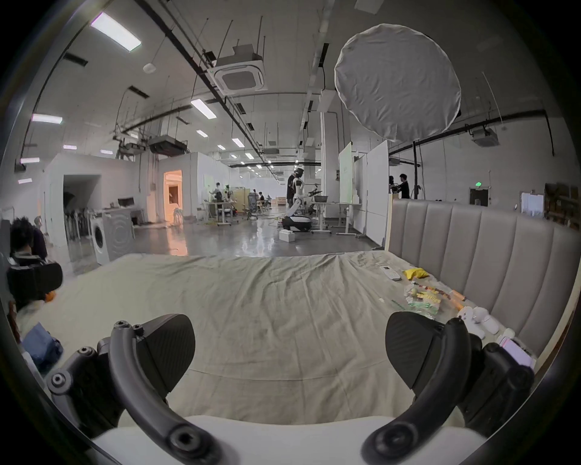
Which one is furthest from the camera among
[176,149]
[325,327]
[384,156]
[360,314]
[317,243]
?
[176,149]

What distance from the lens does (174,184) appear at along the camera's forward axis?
633.6cm

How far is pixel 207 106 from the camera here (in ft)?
11.64

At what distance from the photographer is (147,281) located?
60.4cm

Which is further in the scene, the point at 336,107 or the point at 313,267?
the point at 336,107

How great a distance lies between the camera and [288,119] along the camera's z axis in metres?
6.36

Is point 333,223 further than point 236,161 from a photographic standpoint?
No

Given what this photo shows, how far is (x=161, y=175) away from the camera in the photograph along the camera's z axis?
5.93m

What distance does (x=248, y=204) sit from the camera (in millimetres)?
6508

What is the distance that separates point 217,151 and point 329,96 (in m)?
5.85

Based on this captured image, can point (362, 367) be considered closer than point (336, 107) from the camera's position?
Yes

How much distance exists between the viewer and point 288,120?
21.034 feet

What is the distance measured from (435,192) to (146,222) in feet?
40.11

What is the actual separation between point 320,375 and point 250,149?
8.50m

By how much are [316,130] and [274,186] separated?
10.045ft

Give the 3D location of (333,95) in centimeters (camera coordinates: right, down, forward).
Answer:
(105.0, -336.1, 325.3)

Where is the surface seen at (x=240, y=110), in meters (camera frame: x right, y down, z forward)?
(-2.086, -5.098, 5.797)

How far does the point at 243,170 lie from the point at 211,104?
136.57 inches

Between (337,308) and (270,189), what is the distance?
707.0 centimetres

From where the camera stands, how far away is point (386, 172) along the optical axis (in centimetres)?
232.2

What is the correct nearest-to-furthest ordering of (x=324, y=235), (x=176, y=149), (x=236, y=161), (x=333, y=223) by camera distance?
1. (x=324, y=235)
2. (x=333, y=223)
3. (x=176, y=149)
4. (x=236, y=161)

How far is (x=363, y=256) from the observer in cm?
98.1

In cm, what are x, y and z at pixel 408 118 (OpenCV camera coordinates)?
(76.5, -74.3, 78.4)
